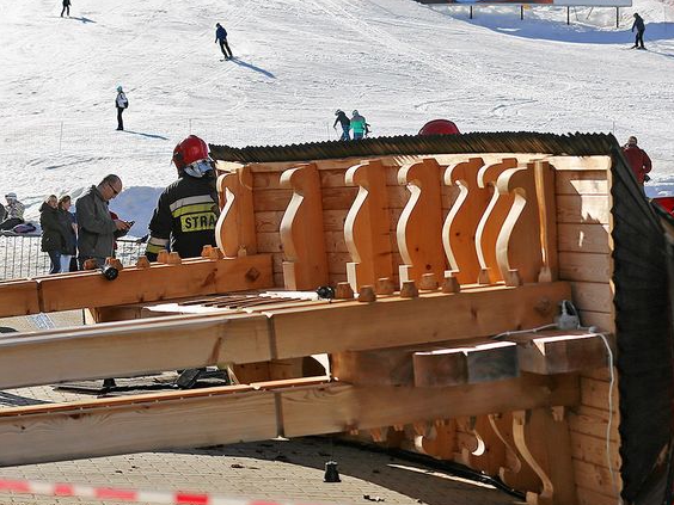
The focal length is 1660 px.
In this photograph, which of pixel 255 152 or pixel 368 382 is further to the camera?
pixel 255 152

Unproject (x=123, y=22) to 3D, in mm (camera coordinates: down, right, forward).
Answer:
(-8143, -7530, 58532)

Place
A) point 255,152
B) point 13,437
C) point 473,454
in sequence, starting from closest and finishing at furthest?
point 13,437, point 473,454, point 255,152

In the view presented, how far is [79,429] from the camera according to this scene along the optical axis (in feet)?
23.9

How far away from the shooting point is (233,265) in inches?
448

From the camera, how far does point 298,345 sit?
24.9 ft

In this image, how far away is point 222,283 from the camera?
11.3 meters

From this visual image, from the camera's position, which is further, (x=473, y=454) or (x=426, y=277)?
(x=473, y=454)

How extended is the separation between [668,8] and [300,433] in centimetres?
6082

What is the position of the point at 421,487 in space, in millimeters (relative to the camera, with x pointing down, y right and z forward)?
(1312, 468, 9307)

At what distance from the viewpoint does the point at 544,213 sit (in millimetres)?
8098

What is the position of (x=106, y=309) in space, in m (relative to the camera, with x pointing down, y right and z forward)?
(0.38, -1.54, 11.06)

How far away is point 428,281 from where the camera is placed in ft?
26.0

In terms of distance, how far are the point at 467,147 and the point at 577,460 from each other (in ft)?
6.24

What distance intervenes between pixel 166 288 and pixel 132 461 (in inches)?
63.3

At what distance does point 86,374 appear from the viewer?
7.55m

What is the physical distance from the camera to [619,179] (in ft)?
25.0

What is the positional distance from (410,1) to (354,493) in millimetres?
56614

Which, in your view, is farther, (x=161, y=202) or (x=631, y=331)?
(x=161, y=202)

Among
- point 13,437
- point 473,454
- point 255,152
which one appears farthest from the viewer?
point 255,152

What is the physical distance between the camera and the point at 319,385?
7619 mm

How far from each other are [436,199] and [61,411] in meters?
2.84

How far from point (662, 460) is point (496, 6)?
61.4m
